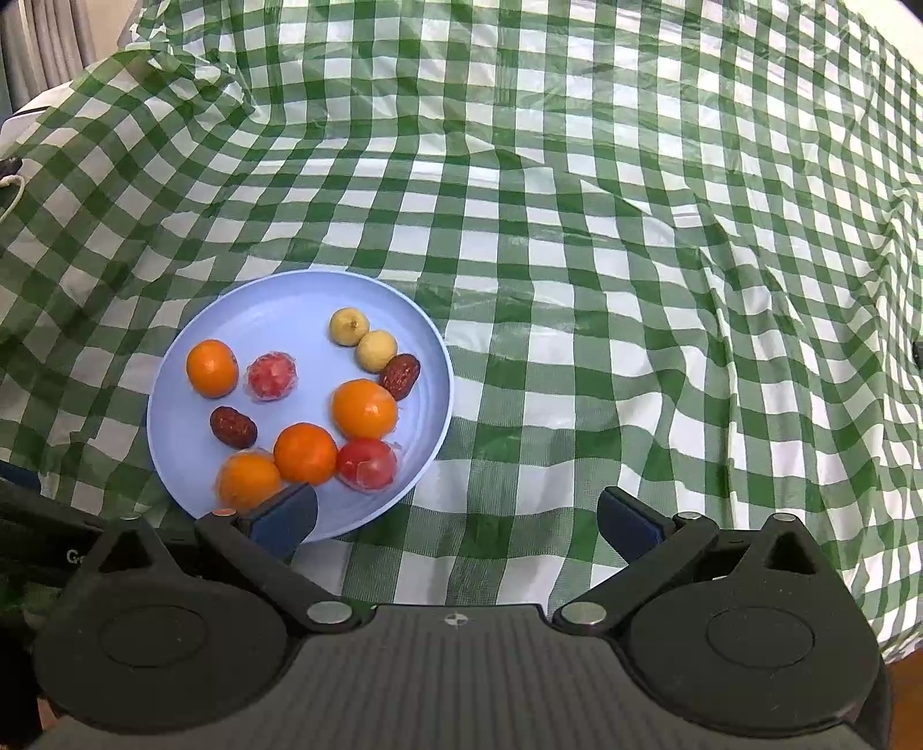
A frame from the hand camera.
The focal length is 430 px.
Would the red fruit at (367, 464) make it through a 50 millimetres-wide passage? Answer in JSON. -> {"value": true}
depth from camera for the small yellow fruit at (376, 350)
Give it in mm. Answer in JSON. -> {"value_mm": 278}
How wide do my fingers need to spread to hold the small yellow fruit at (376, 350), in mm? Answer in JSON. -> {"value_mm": 29}
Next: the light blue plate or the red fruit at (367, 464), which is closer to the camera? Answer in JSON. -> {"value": "red fruit"}
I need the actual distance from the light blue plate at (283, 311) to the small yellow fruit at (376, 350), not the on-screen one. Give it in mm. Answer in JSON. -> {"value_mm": 87}
